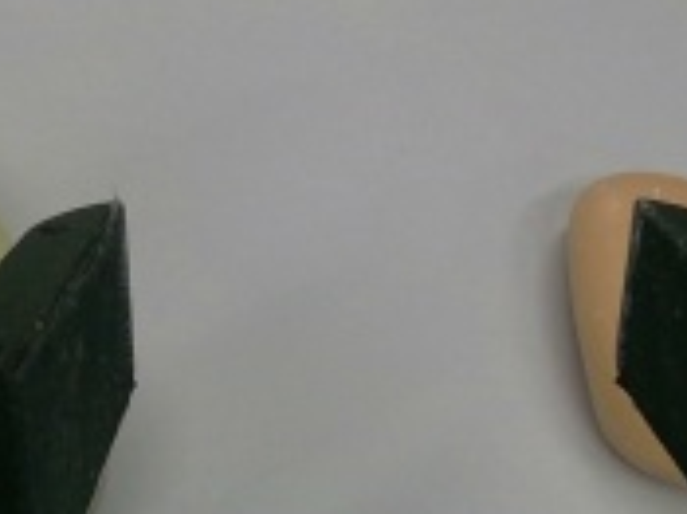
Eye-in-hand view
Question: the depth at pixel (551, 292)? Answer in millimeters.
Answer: about 244 millimeters

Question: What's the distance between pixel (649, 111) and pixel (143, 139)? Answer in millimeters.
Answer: about 171 millimeters

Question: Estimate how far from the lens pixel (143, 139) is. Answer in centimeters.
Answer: about 25 centimeters

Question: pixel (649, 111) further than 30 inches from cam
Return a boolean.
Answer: false

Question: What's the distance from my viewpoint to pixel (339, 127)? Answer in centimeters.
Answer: about 27 centimeters

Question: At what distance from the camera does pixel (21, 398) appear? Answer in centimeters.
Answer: about 7 centimeters

